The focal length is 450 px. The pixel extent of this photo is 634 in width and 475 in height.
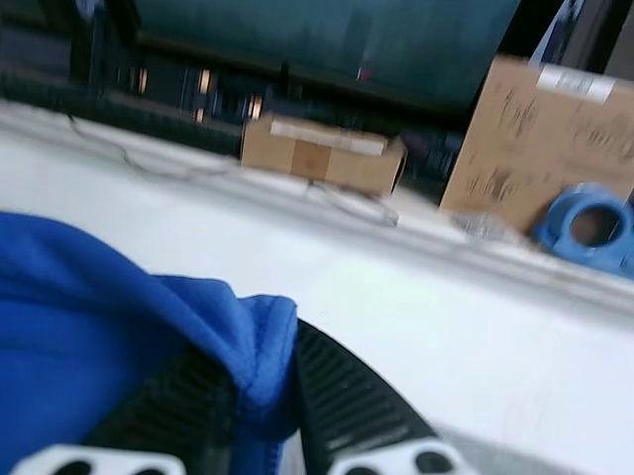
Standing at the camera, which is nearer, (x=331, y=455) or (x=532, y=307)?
(x=331, y=455)

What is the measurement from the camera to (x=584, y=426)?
553 mm

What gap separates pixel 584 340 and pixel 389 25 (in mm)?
567

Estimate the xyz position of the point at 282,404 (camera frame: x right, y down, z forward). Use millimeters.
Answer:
(-7, 43, 113)

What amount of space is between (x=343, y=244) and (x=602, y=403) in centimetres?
36.8

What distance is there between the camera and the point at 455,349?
0.575 metres

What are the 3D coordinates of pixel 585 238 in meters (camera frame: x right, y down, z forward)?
(0.339, 0.008, 0.555)

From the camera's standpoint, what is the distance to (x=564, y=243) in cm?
53.5

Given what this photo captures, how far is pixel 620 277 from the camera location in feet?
1.734

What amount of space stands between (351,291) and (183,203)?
25.7 centimetres

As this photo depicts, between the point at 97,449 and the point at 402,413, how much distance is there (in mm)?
55

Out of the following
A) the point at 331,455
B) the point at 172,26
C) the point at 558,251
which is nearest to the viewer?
the point at 331,455

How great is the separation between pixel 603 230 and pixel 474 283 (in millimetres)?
167

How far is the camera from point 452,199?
583 millimetres

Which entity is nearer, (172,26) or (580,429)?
(580,429)

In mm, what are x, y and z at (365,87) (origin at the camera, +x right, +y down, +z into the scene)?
(87, -232, 719)

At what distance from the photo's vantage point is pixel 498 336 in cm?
56.0

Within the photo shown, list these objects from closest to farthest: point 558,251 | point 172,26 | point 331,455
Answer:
1. point 331,455
2. point 558,251
3. point 172,26

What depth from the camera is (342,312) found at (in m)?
0.600

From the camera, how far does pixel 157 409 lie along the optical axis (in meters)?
0.089

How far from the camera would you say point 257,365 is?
0.110 meters

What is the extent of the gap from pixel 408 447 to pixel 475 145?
20.78 inches
